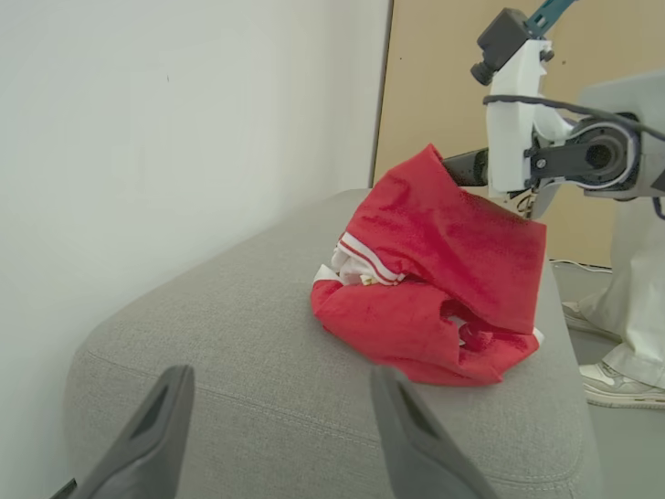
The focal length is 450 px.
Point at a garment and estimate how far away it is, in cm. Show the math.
Pixel: (427, 290)
Edge pixels: (352, 218), (535, 349)
Apparent span = √((535 − 352)² + (349 − 218)²) = 225 px
Actual span ≈ 20.6 cm
Distance = focal length × actual span / apparent span = 450 × 20.6 / 225 = 41.2 cm
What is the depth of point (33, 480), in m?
0.612
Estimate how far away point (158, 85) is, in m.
0.638
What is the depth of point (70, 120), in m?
0.524
